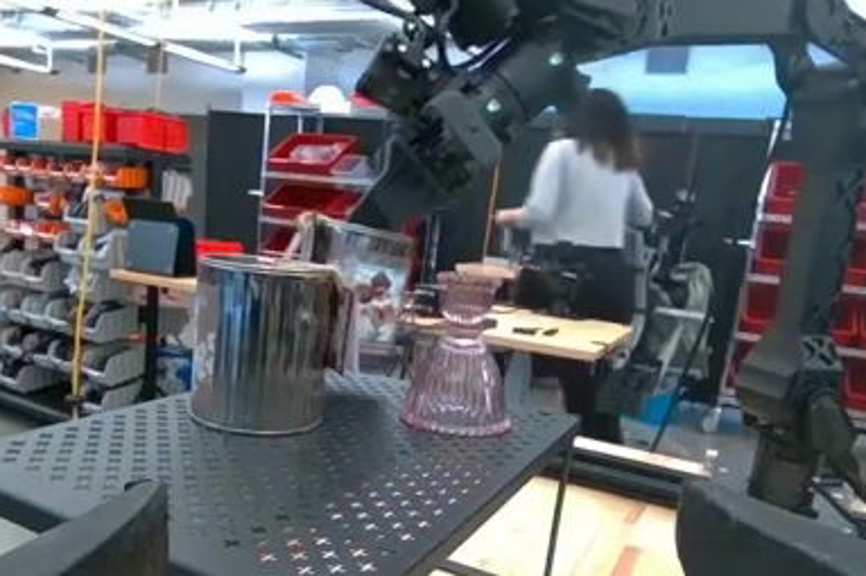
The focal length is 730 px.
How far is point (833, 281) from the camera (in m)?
0.65
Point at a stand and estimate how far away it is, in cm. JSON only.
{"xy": [292, 489], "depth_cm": 33.3}
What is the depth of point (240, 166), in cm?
481.0
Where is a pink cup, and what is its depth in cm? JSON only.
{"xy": [460, 351], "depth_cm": 44.4}
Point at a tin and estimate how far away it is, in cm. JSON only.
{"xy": [258, 339], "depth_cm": 38.6}
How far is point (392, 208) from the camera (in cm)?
51.3
